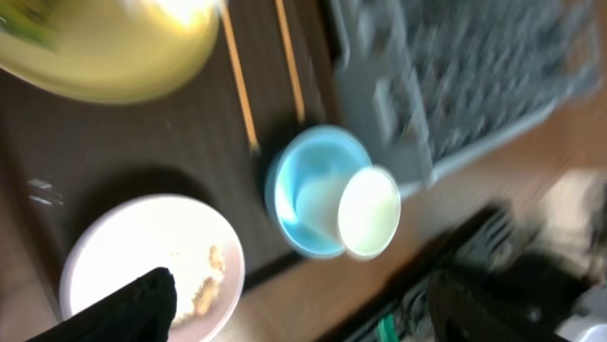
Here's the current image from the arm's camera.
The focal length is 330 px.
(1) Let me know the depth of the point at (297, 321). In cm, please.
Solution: Approximately 34.6 centimeters.
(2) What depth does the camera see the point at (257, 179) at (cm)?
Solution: Approximately 32.3 centimeters.
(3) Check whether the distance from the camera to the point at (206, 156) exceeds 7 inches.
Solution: Yes.
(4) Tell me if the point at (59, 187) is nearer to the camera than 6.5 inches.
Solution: No.
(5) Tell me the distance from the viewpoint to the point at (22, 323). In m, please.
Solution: Approximately 0.222 meters.
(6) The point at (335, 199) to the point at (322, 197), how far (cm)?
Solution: Approximately 2.0 centimeters.
